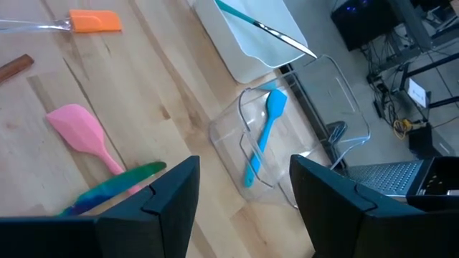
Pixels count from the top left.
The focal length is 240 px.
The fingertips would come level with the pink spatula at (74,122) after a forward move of 6.4 inches.
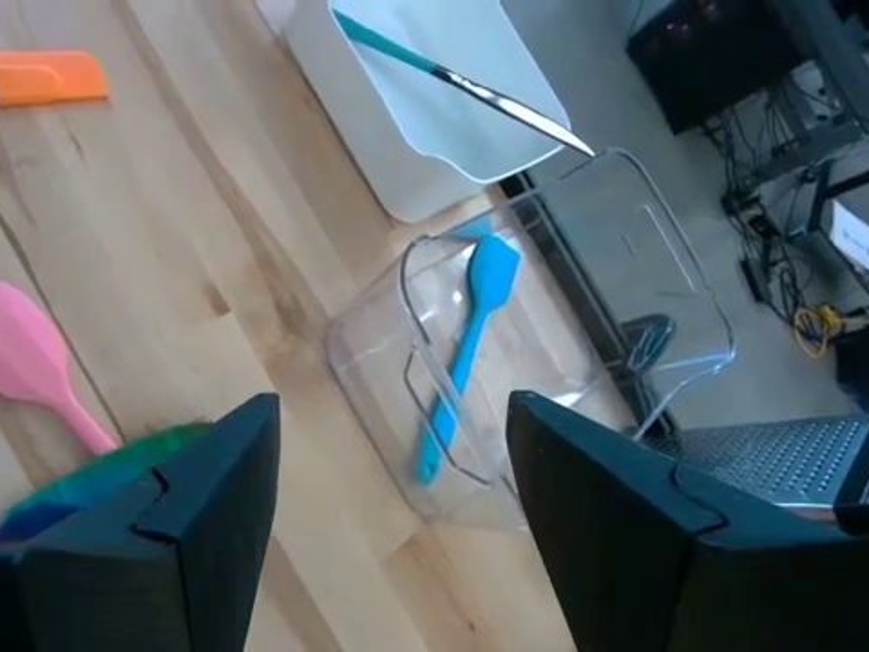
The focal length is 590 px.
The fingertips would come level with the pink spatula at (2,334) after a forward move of 6.5 inches.
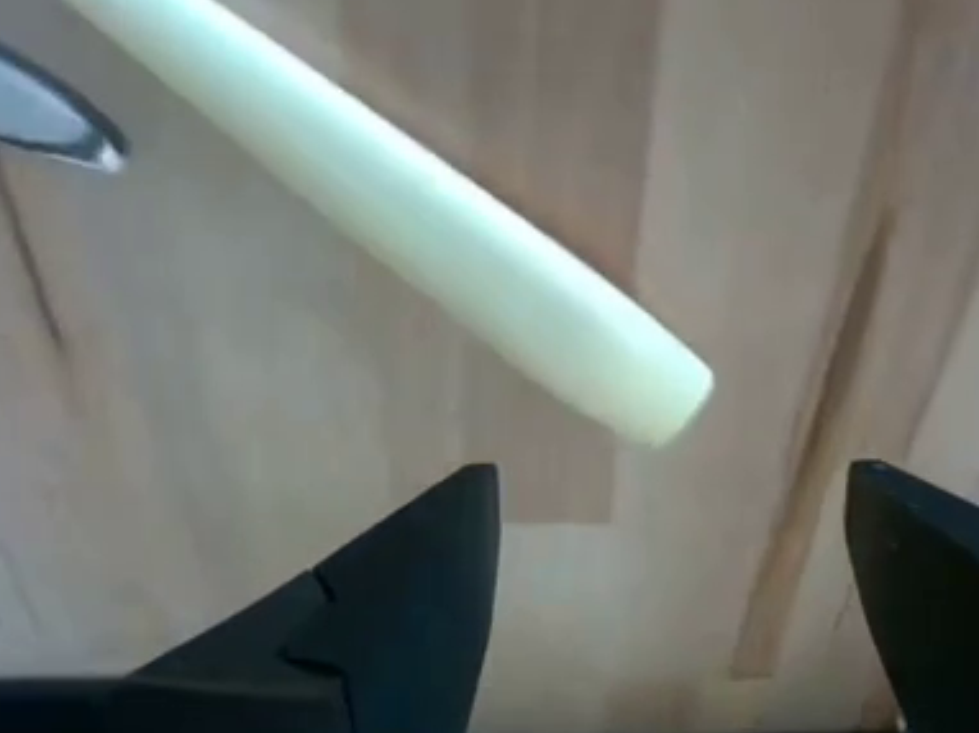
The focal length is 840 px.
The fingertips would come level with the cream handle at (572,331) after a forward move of 1.1 inches.
